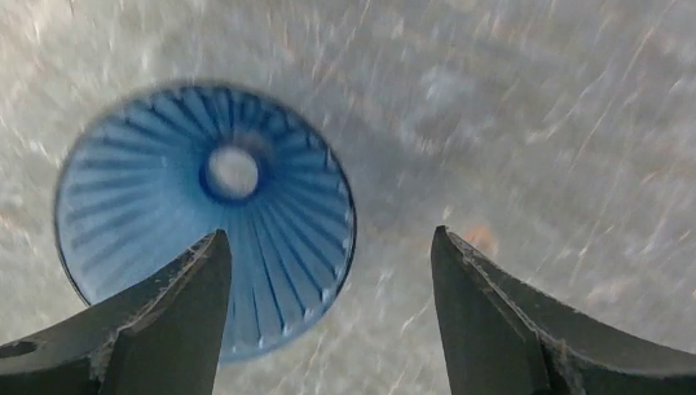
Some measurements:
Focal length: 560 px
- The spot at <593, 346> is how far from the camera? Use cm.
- It's 7.5 centimetres away.
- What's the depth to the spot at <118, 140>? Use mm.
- I'd say 169 millimetres.
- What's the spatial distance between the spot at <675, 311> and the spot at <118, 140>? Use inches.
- ~11.1 inches
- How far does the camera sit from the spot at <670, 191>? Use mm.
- 275 millimetres, roughly.
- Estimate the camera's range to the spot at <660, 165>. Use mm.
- Roughly 270 millimetres from the viewpoint.
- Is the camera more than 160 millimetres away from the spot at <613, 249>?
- yes
